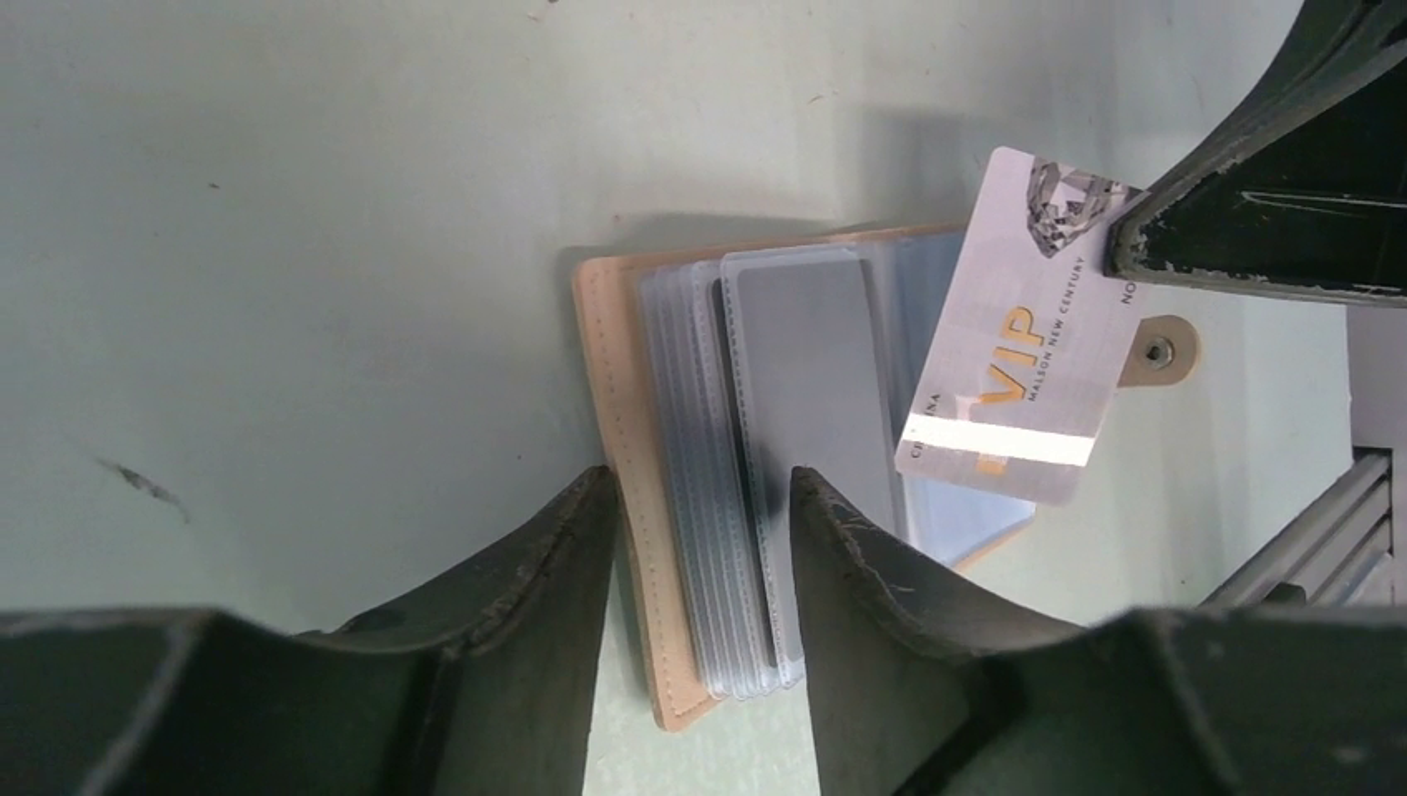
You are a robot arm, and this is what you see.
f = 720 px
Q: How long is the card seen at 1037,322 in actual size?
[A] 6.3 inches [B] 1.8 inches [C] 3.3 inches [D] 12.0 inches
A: C
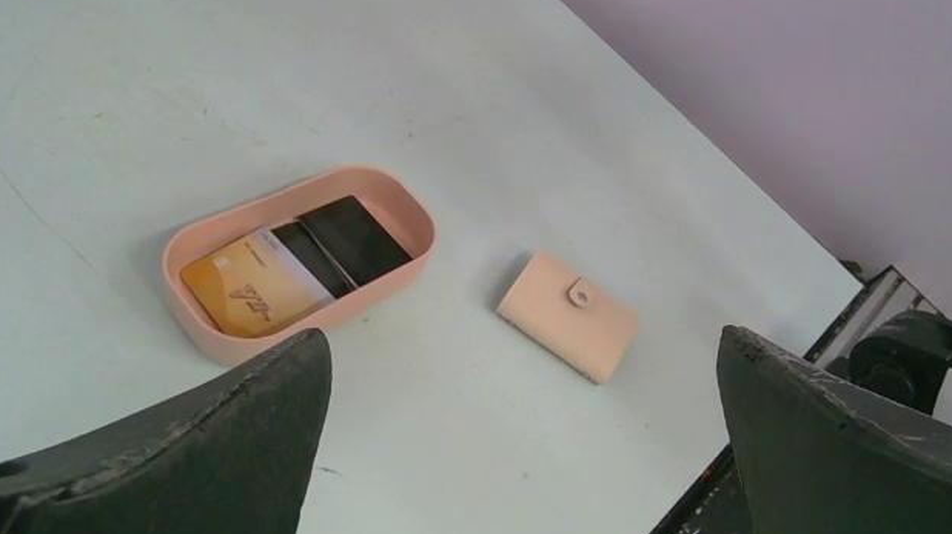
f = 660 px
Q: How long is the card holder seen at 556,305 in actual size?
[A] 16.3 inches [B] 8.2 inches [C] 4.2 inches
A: C
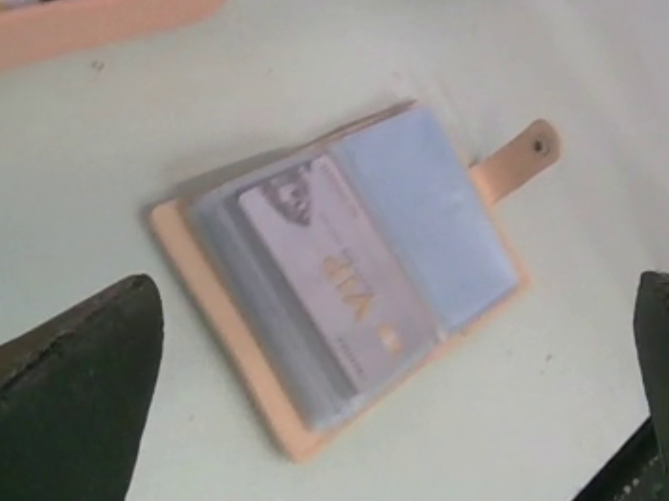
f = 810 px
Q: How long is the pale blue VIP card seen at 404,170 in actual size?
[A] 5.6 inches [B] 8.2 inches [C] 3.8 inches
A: C
